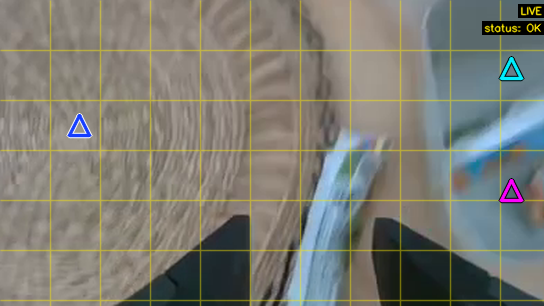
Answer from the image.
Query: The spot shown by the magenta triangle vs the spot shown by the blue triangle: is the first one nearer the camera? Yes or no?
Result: yes
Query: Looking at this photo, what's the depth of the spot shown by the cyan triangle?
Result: 28.8 cm
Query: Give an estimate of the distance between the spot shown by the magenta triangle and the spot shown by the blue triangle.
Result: 29.4 cm
